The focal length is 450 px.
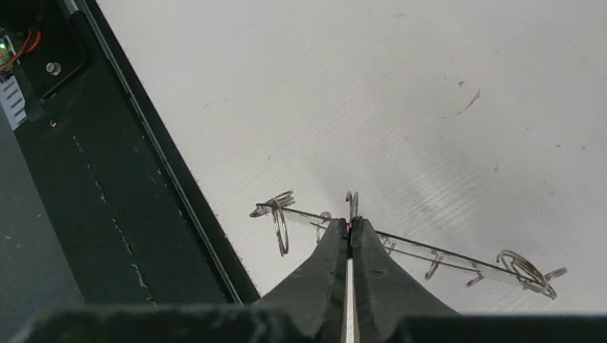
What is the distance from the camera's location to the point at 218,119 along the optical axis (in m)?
0.42

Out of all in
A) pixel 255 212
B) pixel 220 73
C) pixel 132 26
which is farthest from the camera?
pixel 132 26

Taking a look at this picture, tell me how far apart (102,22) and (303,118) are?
24.6 cm

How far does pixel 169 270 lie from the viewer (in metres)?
0.41

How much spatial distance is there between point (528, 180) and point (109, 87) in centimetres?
39.4

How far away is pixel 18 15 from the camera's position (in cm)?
47.9

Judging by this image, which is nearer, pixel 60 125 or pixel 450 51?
pixel 450 51

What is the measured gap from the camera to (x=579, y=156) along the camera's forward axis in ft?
1.00

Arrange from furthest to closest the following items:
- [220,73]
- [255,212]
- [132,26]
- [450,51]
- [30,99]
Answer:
1. [30,99]
2. [132,26]
3. [220,73]
4. [255,212]
5. [450,51]

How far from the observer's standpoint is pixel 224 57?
42.2 centimetres

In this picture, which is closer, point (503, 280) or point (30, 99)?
point (503, 280)

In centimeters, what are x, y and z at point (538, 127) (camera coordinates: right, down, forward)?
(17.4, -3.3, 31.6)

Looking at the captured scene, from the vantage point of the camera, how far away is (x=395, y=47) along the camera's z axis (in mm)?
364

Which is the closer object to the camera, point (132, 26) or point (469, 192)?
point (469, 192)

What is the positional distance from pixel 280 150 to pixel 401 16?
151 mm

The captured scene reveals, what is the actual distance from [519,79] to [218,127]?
0.841 ft

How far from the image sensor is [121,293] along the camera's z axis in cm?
43.0

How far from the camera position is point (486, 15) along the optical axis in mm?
340

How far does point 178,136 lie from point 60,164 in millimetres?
135

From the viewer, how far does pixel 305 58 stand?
1.285ft

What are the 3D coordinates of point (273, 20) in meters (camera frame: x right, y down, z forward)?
(-0.026, -0.135, 0.408)

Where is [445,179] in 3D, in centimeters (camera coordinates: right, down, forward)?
(10.9, 0.6, 33.6)

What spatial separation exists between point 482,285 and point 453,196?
0.225 feet
